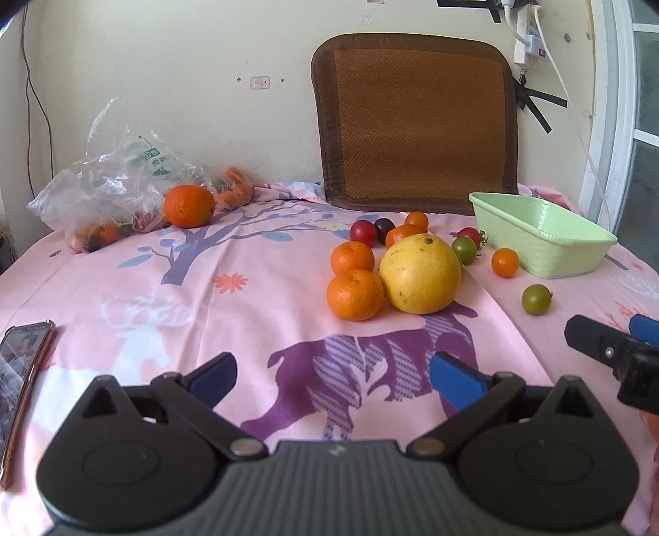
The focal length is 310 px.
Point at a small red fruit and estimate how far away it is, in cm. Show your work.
Position in the image: (362, 231)
Edge pixels: (351, 227), (377, 236)
Span in pixels = sqrt((377 - 351)^2 + (236 - 227)^2) = 28 px
Actual span ≈ 2.9 cm
Distance = focal length * actual span / span in pixels = 310 * 2.9 / 28 = 32.1 cm
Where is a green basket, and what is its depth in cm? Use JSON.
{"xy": [555, 243], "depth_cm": 24.2}
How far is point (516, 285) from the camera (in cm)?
26.7
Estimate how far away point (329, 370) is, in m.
0.184
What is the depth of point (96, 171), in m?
0.347
